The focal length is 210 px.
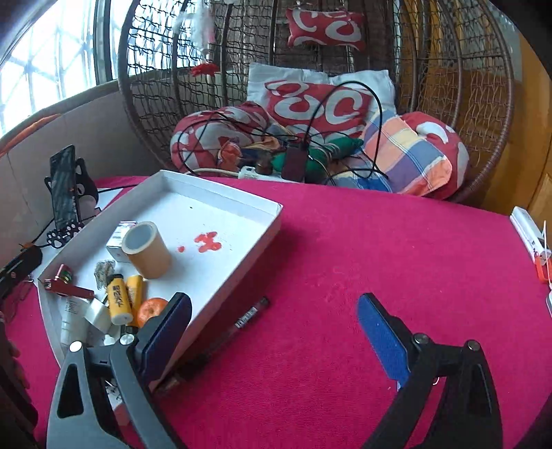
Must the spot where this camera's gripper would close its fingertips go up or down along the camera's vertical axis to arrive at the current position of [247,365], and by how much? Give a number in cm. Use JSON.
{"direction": "down", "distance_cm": 7.7}

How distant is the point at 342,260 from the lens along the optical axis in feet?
0.77

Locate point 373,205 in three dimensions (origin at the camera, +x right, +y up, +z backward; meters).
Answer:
(0.154, 0.043, -0.304)

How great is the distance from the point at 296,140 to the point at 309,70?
1.225 ft

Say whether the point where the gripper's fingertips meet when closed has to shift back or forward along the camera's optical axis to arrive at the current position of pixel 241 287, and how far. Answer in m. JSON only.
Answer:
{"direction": "forward", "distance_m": 0.084}

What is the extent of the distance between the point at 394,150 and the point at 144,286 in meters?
0.52

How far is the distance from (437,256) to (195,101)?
2.420 ft

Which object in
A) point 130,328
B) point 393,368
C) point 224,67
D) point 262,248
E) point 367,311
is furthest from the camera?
point 224,67

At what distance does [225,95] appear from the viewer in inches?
25.01

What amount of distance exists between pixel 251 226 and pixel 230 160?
203 millimetres

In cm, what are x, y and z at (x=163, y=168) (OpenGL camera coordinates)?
(-24.2, 14.2, -40.3)

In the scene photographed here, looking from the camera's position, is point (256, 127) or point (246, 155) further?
point (256, 127)

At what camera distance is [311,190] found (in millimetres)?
340

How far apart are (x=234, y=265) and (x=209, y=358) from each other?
4.25 inches

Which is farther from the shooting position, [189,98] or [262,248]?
[189,98]

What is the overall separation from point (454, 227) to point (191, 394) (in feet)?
1.37

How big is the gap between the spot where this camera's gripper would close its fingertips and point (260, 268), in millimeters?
103

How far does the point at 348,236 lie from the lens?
0.26 m

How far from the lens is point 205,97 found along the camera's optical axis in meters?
0.58

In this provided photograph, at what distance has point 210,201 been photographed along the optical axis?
309 millimetres

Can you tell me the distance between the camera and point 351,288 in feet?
0.68

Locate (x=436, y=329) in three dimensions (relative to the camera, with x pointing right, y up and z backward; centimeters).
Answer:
(16.9, -10.0, -15.6)

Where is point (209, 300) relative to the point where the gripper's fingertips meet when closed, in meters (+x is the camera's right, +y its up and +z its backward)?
(-0.053, -0.018, -0.032)

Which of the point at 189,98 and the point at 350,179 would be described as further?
the point at 189,98

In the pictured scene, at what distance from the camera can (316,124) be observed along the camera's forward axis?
0.62 meters

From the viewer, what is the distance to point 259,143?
0.51 m

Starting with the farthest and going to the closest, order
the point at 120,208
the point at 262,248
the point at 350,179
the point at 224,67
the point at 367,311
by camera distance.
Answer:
the point at 224,67 → the point at 350,179 → the point at 120,208 → the point at 262,248 → the point at 367,311
